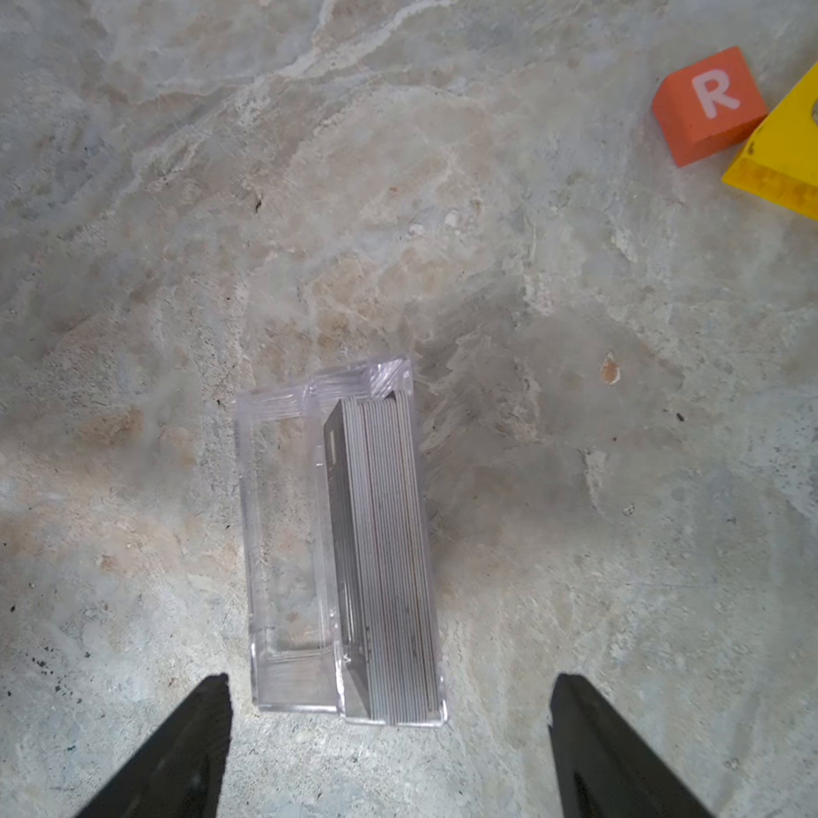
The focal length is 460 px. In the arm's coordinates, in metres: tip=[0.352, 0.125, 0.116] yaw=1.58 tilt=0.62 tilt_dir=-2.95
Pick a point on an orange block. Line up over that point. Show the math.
Orange block: at (709, 109)
Going straight down, the gripper lands at: (410, 646)
Offset right in the image ~ 0.118 m
Offset up in the image ~ 0.186 m
Image right, in the arm's axes = (cos(yaw), sin(yaw)) = (cos(1.58), sin(1.58)) = (-0.009, 1.000)
Image up, in the arm's axes = (-sin(yaw), cos(yaw)) = (-1.000, -0.009)
Move = offset right * image right + offset up * image up = 0.118 * (-0.009, 1.000) + 0.186 * (-1.000, -0.009) = (-0.187, 0.116) m
Goal = tip + move = (0.352, 0.125) + (-0.187, 0.116) = (0.165, 0.241) m
Distance to move = sqrt((-0.187)**2 + 0.116**2) = 0.220 m
Already lined up (within 0.02 m)? 0.220 >= 0.02, so no
